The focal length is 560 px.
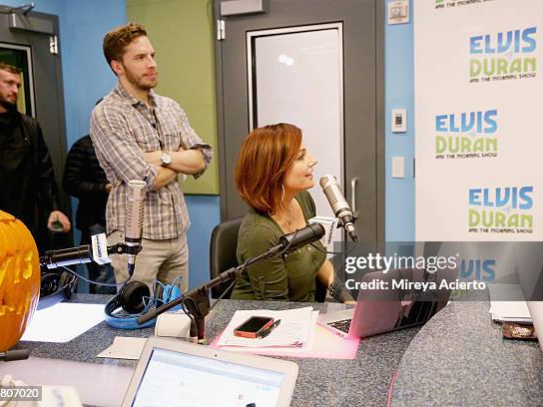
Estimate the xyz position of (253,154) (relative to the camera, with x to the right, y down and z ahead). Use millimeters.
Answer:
(-68, -182, 2073)

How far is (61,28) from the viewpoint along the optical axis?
3.60 m

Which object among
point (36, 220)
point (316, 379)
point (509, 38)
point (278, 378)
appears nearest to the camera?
point (278, 378)

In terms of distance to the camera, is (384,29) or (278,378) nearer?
(278,378)

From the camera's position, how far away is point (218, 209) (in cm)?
341

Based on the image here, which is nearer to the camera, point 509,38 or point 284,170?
point 284,170

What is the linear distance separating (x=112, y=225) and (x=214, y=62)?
1237 mm

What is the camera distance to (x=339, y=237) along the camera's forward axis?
3185 mm

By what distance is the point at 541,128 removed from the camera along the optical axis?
8.74 feet

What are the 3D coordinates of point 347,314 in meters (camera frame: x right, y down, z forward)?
(0.21, 0.31, 1.54)

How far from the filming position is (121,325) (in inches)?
60.1

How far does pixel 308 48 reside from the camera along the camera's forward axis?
10.4 feet

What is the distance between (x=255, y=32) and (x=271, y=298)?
73.5 inches

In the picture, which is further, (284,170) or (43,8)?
(43,8)

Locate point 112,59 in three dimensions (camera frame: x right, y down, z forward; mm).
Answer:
(-763, -691, 2705)

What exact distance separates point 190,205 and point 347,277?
4.45ft

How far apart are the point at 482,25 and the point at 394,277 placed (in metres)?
1.89

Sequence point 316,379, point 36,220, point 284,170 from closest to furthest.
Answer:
point 316,379, point 284,170, point 36,220

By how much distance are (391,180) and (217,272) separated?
50.8 inches

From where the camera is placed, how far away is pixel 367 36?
117 inches

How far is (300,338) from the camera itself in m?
1.39

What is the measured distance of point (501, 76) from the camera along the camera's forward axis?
2709 millimetres

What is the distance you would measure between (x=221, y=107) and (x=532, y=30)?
1.69 meters
